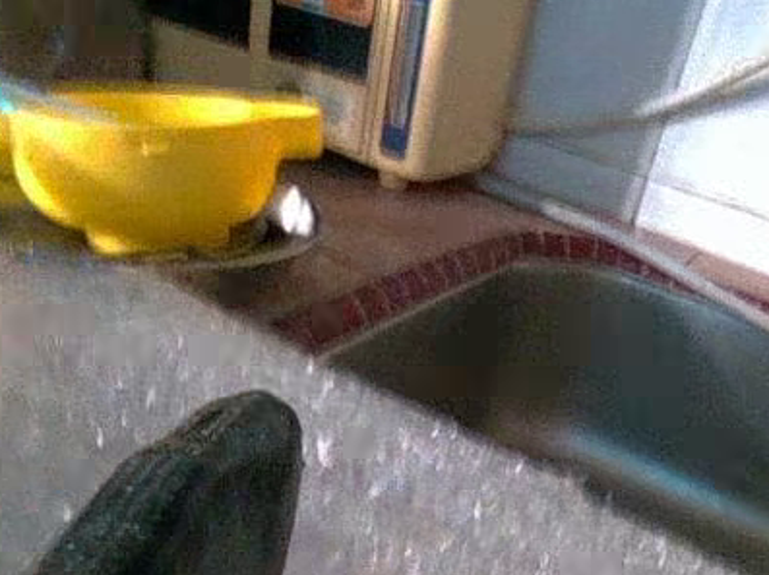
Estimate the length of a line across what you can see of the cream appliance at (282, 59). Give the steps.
Real span: about 23.8 cm
Edges: (153, 59), (518, 59)
Apparent span = 518 - 153 = 365 px
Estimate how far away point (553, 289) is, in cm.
51.0
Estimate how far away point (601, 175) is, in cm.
58.3
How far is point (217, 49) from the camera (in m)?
0.486
